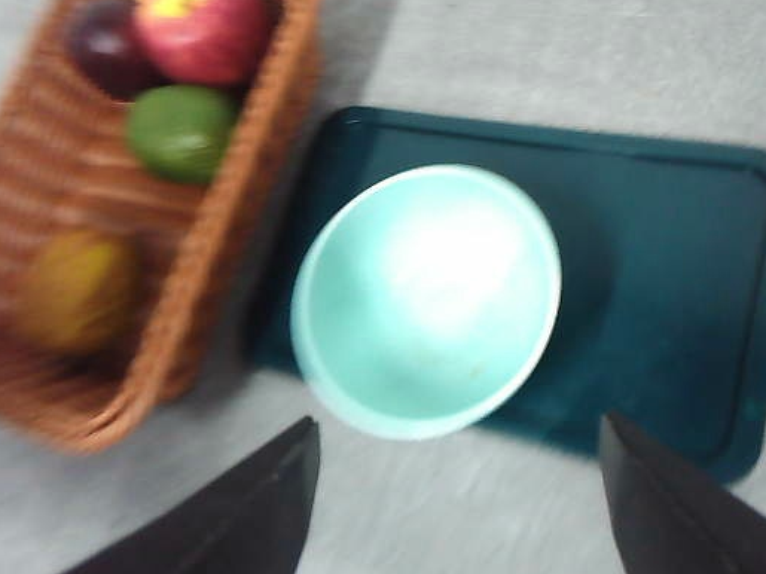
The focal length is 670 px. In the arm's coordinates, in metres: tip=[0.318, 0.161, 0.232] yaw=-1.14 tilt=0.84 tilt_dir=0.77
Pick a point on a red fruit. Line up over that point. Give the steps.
Red fruit: at (200, 21)
Where the gripper would land: (610, 514)
Error right in the image ≈ -0.189 m
Error up in the image ≈ 0.252 m
Image right, in the arm's axes = (cos(yaw), sin(yaw)) = (cos(-1.14), sin(-1.14)) = (0.418, -0.909)
Image up, in the arm's axes = (-sin(yaw), cos(yaw)) = (0.909, 0.418)
Move = error right × image right + error up × image up = -0.189 × (0.418, -0.909) + 0.252 × (0.909, 0.418) = (0.150, 0.277) m
Target = tip + move = (0.318, 0.161) + (0.150, 0.277) = (0.468, 0.438) m
Length of the move = √(0.150² + 0.277²) = 0.315 m
Lined up before moving (within 0.02 m)? 0.315 ≥ 0.02, so no
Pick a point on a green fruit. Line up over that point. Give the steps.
Green fruit: at (182, 134)
Where the gripper would land: (610, 514)
Error right in the image ≈ -0.204 m
Error up in the image ≈ 0.193 m
Image right, in the arm's axes = (cos(yaw), sin(yaw)) = (cos(-1.14), sin(-1.14)) = (0.418, -0.909)
Image up, in the arm's axes = (-sin(yaw), cos(yaw)) = (0.909, 0.418)
Move = error right × image right + error up × image up = -0.204 × (0.418, -0.909) + 0.193 × (0.909, 0.418) = (0.090, 0.266) m
Target = tip + move = (0.318, 0.161) + (0.090, 0.266) = (0.408, 0.427) m
Length of the move = √(0.090² + 0.266²) = 0.281 m
Lined up before moving (within 0.02 m)? 0.281 ≥ 0.02, so no
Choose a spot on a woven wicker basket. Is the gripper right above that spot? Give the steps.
Woven wicker basket: at (253, 174)
Where the gripper would land: (610, 514)
Error right in the image ≈ -0.170 m
Error up in the image ≈ 0.173 m
Image right, in the arm's axes = (cos(yaw), sin(yaw)) = (cos(-1.14), sin(-1.14)) = (0.418, -0.909)
Image up, in the arm's axes = (-sin(yaw), cos(yaw)) = (0.909, 0.418)
Move = error right × image right + error up × image up = -0.170 × (0.418, -0.909) + 0.173 × (0.909, 0.418) = (0.086, 0.227) m
Target = tip + move = (0.318, 0.161) + (0.086, 0.227) = (0.404, 0.388) m
Length of the move = √(0.086² + 0.227²) = 0.243 m
Lined up (within 0.02 m)? 0.243 ≥ 0.02, so no
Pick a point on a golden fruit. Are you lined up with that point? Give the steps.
Golden fruit: at (73, 289)
Where the gripper would land: (610, 514)
Error right in the image ≈ -0.260 m
Error up in the image ≈ 0.110 m
Image right, in the arm's axes = (cos(yaw), sin(yaw)) = (cos(-1.14), sin(-1.14)) = (0.418, -0.909)
Image up, in the arm's axes = (-sin(yaw), cos(yaw)) = (0.909, 0.418)
Move = error right × image right + error up × image up = -0.260 × (0.418, -0.909) + 0.110 × (0.909, 0.418) = (-0.009, 0.282) m
Target = tip + move = (0.318, 0.161) + (-0.009, 0.282) = (0.309, 0.443) m
Length of the move = √((-0.009)² + 0.282²) = 0.282 m
Lined up (within 0.02 m)? 0.282 ≥ 0.02, so no
